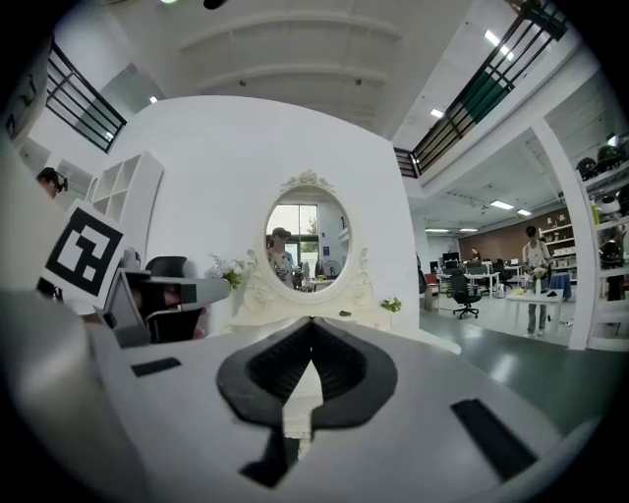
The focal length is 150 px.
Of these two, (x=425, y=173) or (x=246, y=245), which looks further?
(x=425, y=173)

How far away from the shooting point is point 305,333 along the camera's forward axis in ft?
0.312

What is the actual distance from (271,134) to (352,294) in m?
1.148

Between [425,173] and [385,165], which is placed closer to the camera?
[385,165]

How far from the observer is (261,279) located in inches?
27.32

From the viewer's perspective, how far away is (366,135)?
3.163 ft

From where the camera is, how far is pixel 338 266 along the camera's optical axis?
0.787 metres

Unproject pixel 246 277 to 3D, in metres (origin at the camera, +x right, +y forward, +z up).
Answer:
(-0.337, 0.691, -0.152)

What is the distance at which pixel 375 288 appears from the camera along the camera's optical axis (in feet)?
2.455

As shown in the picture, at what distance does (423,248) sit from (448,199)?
62.17 inches

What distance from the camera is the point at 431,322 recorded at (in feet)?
8.367

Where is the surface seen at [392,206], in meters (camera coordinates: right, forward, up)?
(0.503, 0.863, 0.258)

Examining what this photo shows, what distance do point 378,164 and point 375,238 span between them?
21.80 inches

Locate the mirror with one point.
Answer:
(308,241)

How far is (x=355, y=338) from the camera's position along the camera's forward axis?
0.075m

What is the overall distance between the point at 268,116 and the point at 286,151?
1.486ft

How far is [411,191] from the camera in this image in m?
2.599

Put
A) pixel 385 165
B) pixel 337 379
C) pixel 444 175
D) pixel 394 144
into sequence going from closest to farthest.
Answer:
pixel 337 379 → pixel 385 165 → pixel 444 175 → pixel 394 144
